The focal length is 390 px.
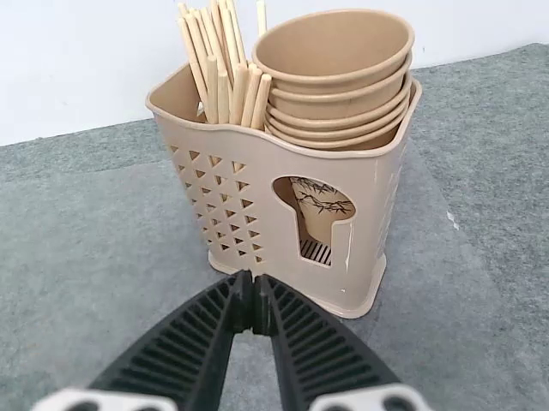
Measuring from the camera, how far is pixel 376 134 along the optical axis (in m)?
0.18

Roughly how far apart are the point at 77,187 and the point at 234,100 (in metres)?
0.30

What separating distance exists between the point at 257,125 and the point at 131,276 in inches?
8.14

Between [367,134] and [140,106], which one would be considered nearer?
[367,134]

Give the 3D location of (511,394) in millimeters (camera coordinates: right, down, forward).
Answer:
(149, 123, 252)

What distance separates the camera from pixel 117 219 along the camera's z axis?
38.1 cm

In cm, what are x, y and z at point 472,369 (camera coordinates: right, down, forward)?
(12.9, 11.1, 26.4)

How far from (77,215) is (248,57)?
0.27 metres

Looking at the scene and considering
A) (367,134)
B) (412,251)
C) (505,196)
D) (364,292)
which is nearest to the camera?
(367,134)

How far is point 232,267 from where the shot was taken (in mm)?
333

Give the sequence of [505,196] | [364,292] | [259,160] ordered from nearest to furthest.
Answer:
[259,160] < [364,292] < [505,196]

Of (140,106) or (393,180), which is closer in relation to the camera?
(393,180)

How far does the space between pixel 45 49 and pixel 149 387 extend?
46.9 cm

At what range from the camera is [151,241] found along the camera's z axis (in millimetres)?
360

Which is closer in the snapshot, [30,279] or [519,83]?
[30,279]

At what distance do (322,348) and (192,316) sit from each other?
0.04m

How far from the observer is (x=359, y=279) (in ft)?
0.88

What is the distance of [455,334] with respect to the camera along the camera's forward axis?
0.28 meters

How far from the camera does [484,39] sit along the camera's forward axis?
0.54 meters

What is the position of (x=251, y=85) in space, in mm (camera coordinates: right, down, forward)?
(-14, -55, 176)

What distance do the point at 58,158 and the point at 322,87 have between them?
1.337 feet

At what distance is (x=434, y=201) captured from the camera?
37.0cm

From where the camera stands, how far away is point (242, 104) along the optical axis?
193 mm
